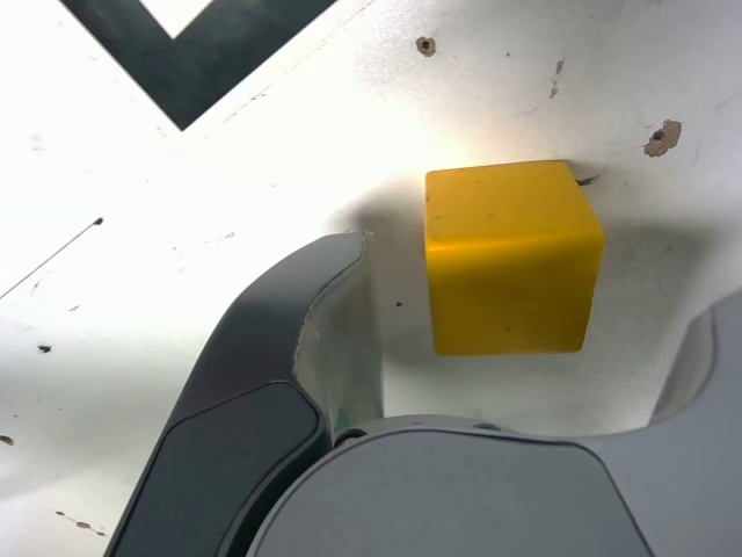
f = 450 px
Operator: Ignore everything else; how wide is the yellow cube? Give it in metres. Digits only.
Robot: 0.039
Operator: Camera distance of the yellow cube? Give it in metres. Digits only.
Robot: 0.104
